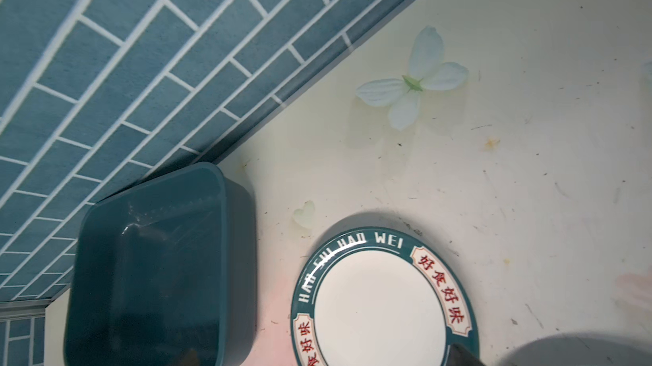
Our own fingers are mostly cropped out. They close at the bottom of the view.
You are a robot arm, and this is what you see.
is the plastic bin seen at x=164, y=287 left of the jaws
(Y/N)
Y
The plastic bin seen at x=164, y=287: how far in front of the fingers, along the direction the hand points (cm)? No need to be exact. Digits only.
27
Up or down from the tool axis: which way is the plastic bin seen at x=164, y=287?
down
